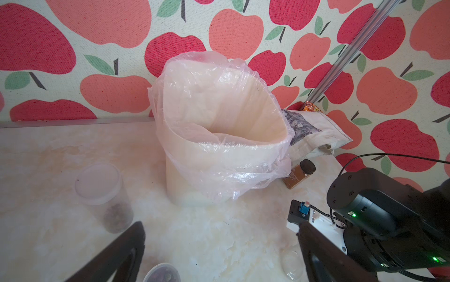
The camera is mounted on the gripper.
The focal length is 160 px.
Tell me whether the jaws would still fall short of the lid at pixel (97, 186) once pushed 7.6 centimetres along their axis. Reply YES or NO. YES
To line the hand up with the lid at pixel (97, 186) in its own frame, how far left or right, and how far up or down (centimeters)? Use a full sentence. Move the gripper 17.0 centimetres to the left and 6.4 centimetres down.
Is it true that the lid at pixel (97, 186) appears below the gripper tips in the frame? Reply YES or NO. NO.
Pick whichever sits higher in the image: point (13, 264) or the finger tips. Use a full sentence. The finger tips are higher in the image.
